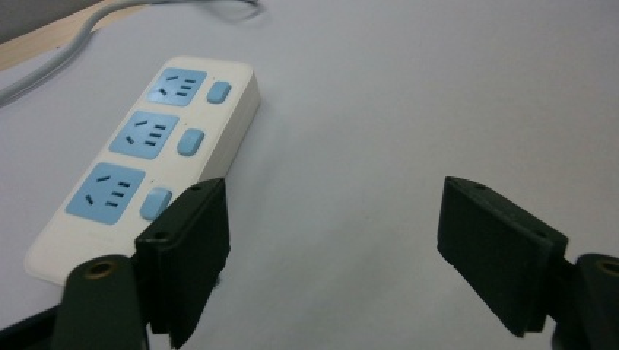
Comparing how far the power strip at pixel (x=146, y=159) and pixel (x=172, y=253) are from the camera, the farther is the power strip at pixel (x=146, y=159).
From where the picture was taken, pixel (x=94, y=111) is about 25.5 centimetres away.
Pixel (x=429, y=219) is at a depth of 18.5 centimetres.
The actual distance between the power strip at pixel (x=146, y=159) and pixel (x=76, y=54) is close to 19.9 centimetres.
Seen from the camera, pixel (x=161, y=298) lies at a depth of 6.9 centimetres.
